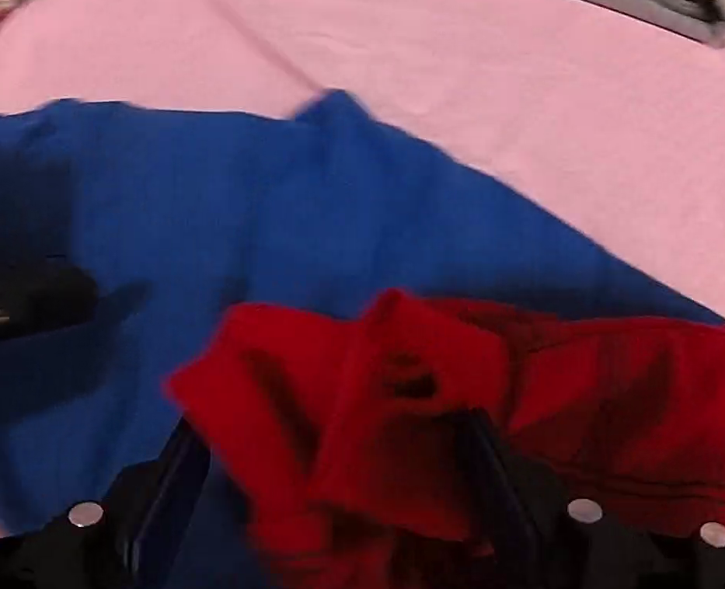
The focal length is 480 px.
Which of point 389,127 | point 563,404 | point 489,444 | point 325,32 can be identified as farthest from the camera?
point 325,32

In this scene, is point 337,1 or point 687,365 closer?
point 687,365

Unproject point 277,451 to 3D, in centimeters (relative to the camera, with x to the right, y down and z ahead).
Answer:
(-2.0, 3.8, 11.0)

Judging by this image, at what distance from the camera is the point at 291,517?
10.8 centimetres

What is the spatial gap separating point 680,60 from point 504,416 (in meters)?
0.24

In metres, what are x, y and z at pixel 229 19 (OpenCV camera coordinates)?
(-0.079, -0.169, 0.250)

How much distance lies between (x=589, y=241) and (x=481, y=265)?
0.146ft

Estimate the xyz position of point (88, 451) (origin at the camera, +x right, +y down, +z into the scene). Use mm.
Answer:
(-91, 53, 134)

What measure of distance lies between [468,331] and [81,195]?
0.17 metres

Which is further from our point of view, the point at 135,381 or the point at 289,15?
the point at 289,15

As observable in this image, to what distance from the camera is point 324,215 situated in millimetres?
180

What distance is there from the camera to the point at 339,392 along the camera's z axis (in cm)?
11.9

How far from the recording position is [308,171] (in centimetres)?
18.7

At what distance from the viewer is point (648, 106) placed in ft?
0.66

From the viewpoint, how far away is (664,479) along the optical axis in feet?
0.35

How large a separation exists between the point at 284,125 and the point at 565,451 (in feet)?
0.54

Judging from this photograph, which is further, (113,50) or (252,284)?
(113,50)

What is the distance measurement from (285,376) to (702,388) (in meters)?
0.12

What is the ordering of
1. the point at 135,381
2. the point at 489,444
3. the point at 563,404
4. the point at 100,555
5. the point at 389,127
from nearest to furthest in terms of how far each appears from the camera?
the point at 100,555
the point at 489,444
the point at 563,404
the point at 135,381
the point at 389,127

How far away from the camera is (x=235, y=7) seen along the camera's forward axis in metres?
0.25

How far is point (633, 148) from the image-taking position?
7.55 inches

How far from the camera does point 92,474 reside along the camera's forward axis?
13.0cm

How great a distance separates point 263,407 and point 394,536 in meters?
0.05
